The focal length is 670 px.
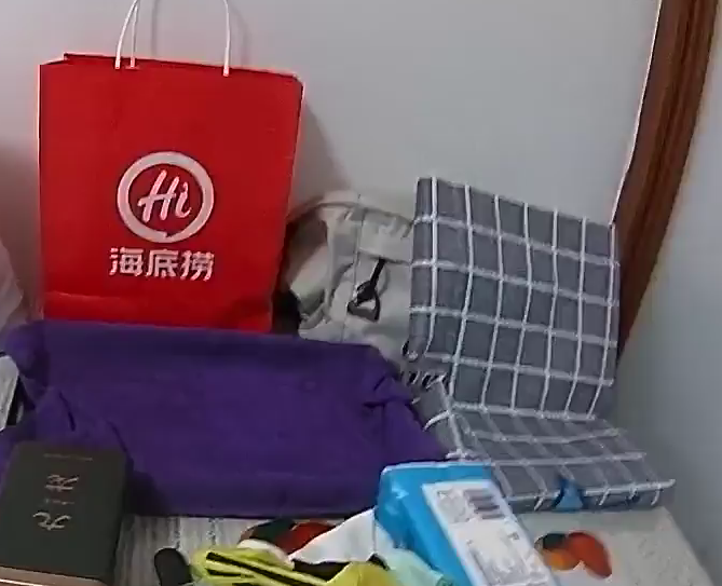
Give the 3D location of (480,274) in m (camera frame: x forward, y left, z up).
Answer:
(0.641, -0.117, 0.021)

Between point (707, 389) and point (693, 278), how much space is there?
13.8 centimetres

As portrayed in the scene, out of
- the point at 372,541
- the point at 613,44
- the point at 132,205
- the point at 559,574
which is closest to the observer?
the point at 372,541

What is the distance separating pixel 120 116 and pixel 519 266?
0.40 meters

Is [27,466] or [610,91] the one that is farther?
[610,91]

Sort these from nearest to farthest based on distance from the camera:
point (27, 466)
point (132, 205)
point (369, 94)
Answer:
point (27, 466)
point (132, 205)
point (369, 94)

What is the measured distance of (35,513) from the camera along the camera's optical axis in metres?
0.32

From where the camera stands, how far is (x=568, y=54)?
77.4 centimetres

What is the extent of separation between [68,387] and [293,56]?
41.5 centimetres

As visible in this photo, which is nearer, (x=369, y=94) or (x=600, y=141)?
(x=369, y=94)

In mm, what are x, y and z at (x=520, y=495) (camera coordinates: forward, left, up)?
(535, -141, -161)

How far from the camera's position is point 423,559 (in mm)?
400

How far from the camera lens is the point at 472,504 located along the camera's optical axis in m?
0.44

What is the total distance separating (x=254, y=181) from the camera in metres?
0.59

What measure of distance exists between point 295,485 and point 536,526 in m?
0.23

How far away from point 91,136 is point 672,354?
728mm

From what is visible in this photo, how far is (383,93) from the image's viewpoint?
0.73 metres

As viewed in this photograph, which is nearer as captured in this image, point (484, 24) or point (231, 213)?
point (231, 213)

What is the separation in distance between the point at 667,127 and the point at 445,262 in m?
0.44

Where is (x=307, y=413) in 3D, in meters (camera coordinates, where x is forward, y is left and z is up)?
(0.585, 0.048, -0.108)

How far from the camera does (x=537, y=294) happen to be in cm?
67.9

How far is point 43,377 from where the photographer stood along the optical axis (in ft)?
1.68

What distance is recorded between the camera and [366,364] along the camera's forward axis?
644mm
